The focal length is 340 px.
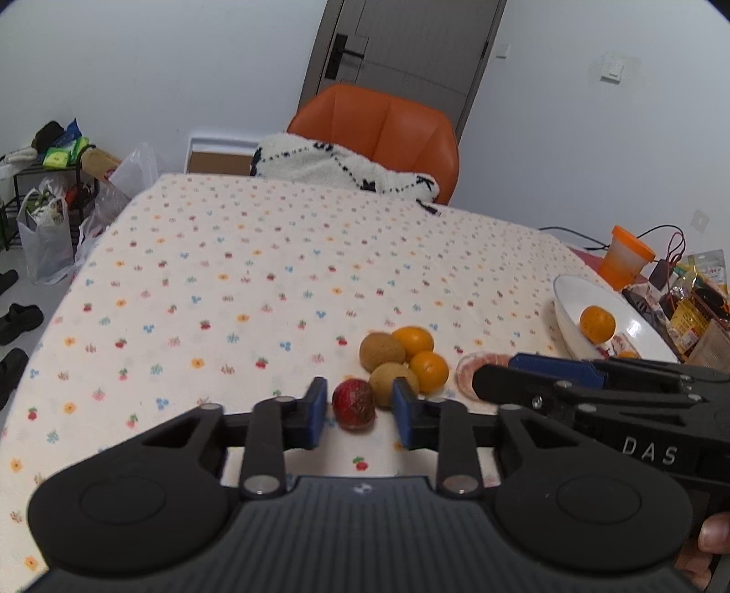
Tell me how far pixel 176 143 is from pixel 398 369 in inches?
65.32

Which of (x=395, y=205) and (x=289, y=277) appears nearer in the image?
(x=289, y=277)

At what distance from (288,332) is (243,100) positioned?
153.6 cm

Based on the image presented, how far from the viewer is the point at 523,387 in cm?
13.4

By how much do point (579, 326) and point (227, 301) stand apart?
0.35 meters

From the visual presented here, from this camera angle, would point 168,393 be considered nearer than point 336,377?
Yes

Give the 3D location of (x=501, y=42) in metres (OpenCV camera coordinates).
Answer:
(0.730, -1.383, 1.277)

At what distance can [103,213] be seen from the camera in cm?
119.2

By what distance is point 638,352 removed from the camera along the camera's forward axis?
31.2 centimetres

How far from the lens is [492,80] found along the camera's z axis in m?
1.40

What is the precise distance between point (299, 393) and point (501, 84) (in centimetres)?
179.3

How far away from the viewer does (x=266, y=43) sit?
1.15 metres

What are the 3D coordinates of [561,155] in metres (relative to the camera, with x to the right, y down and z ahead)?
(0.781, -0.587, 1.075)

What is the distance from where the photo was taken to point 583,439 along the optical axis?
6.8 cm

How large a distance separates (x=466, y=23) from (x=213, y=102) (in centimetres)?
133.8

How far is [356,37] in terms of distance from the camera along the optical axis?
4.017 ft

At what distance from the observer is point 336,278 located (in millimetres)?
282

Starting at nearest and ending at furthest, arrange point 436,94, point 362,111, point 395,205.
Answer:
1. point 395,205
2. point 362,111
3. point 436,94

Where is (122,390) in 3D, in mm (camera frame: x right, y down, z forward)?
(-127, 45, 143)

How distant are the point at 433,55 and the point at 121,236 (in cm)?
173.1

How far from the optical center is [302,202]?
0.40 m

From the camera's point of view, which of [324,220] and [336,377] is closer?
[336,377]

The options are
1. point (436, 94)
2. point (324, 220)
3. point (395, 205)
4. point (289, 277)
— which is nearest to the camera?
point (289, 277)
